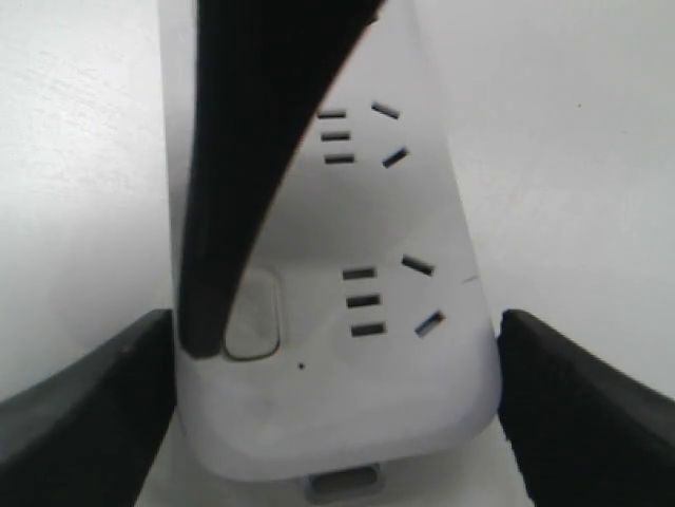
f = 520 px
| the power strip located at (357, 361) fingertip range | 1.4 centimeters |
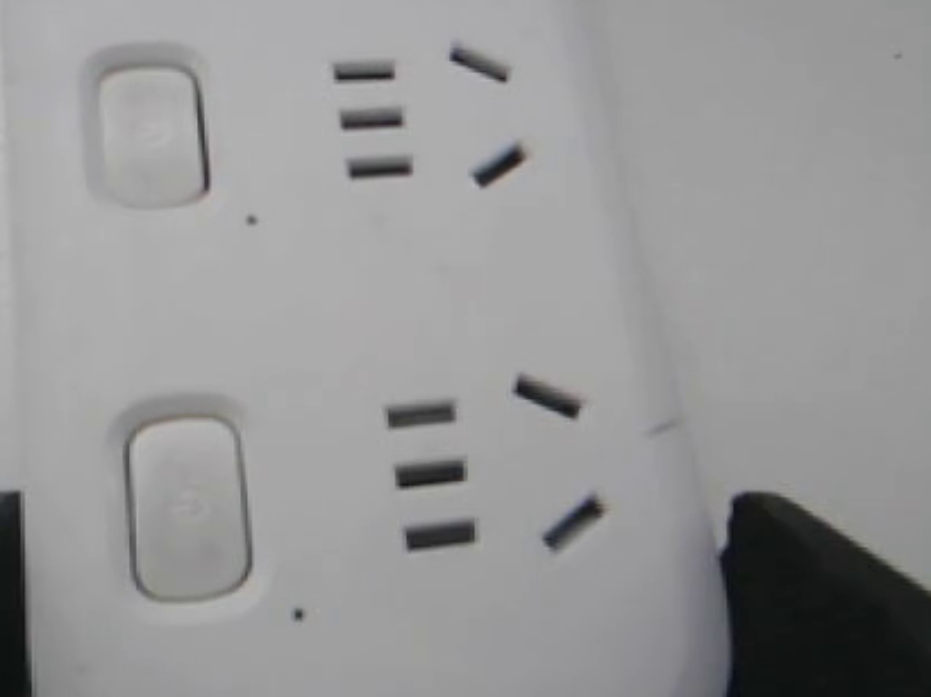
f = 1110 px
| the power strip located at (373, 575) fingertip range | 1.4 centimeters |
